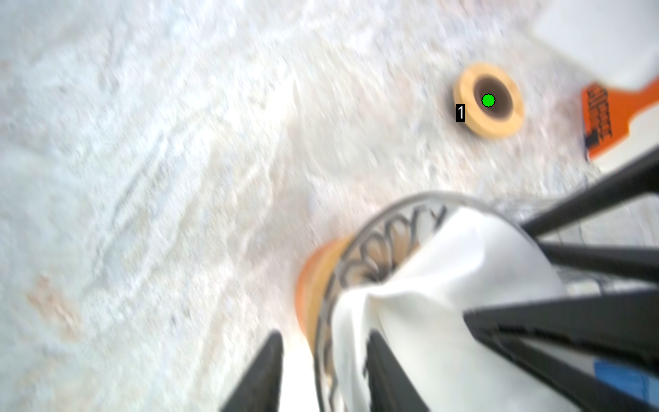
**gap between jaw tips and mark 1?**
36.2 cm

